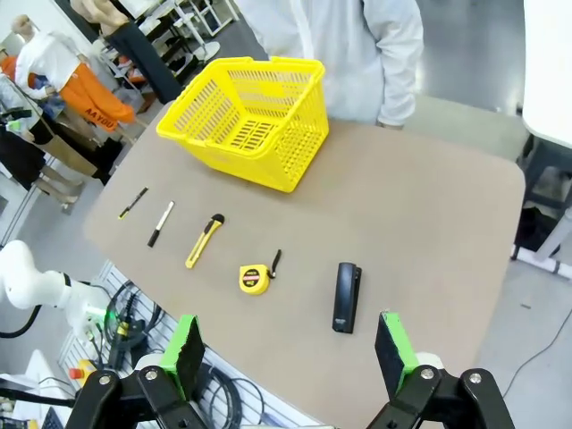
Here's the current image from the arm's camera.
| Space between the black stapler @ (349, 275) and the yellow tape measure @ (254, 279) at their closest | 14 centimetres |
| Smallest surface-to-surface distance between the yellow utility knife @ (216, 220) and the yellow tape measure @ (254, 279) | 13 centimetres |
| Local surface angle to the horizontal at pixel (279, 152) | 77° |
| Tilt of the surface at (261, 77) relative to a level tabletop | 80° |
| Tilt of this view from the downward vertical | 36° |
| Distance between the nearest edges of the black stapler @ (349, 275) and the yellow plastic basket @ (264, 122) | 20 centimetres |
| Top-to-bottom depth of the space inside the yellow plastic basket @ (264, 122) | 19 centimetres |
